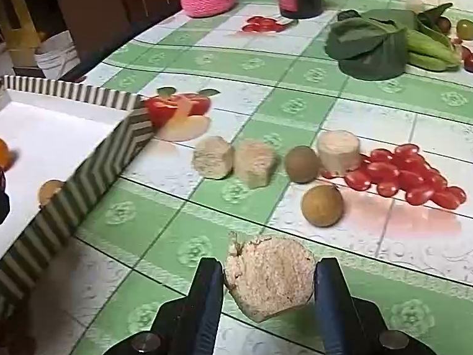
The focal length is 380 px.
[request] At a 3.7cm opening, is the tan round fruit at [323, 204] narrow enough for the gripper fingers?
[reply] yes
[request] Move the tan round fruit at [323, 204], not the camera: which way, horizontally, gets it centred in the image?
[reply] left
